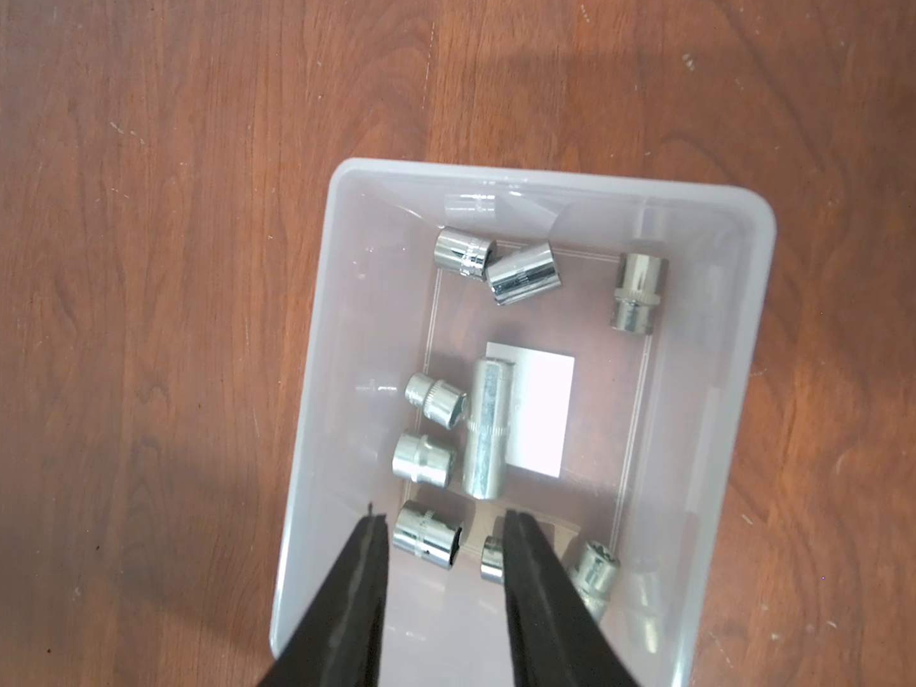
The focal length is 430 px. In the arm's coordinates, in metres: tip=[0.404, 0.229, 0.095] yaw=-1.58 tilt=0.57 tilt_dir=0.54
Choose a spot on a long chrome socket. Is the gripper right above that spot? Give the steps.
Long chrome socket: at (488, 423)
Going straight down, the gripper lands at: (518, 434)
Error right in the picture: about -0.012 m
Error up in the picture: about 0.003 m
Picture right, in the arm's axes = (cos(yaw), sin(yaw)) = (cos(-1.58), sin(-1.58)) = (-0.009, -1.000)
Picture up, in the arm's axes = (-sin(yaw), cos(yaw)) = (1.000, -0.009)
Move = error right * picture right + error up * picture up = -0.012 * (-0.009, -1.000) + 0.003 * (1.000, -0.009) = (0.003, 0.012) m
Goal = tip + move = (0.404, 0.229) + (0.003, 0.012) = (0.407, 0.241) m
Length of the move = sqrt(0.003^2 + 0.012^2) = 0.012 m
Lined up (within 0.02 m)? 0.012 < 0.02, so yes
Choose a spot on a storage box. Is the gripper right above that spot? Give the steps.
Storage box: at (403, 317)
Going straight down, the gripper lands at: (518, 434)
Error right in the picture: about -0.041 m
Error up in the picture: about 0.045 m
Picture right, in the arm's axes = (cos(yaw), sin(yaw)) = (cos(-1.58), sin(-1.58)) = (-0.009, -1.000)
Picture up, in the arm's axes = (-sin(yaw), cos(yaw)) = (1.000, -0.009)
Move = error right * picture right + error up * picture up = -0.041 * (-0.009, -1.000) + 0.045 * (1.000, -0.009) = (0.045, 0.041) m
Goal = tip + move = (0.404, 0.229) + (0.045, 0.041) = (0.449, 0.270) m
Length of the move = sqrt(0.045^2 + 0.041^2) = 0.061 m
Lined up (within 0.02 m)? 0.061 >= 0.02, so no
